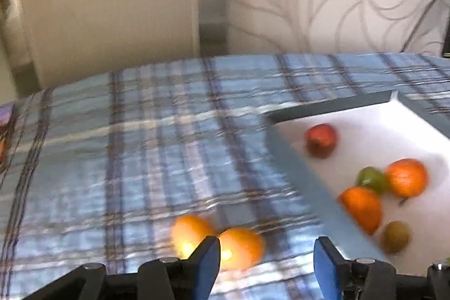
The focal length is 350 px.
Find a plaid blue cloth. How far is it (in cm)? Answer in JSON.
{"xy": [117, 154], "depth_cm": 34.3}
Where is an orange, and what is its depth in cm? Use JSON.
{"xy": [360, 202], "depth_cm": 24.7}
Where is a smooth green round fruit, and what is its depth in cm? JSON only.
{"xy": [370, 177], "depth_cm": 28.8}
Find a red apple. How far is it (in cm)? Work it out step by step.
Position in the image: (321, 139)
Opposite edges: (320, 124), (323, 158)
Size in the image = √((323 - 320)² + (158 - 124)²) = 34 px
Physical size ≈ 3.4 cm
Distance = focal length × physical size / size in the image = 350 × 3.4 / 34 = 35.0 cm
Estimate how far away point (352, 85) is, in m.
0.477
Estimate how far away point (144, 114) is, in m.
0.398
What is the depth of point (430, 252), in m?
0.252
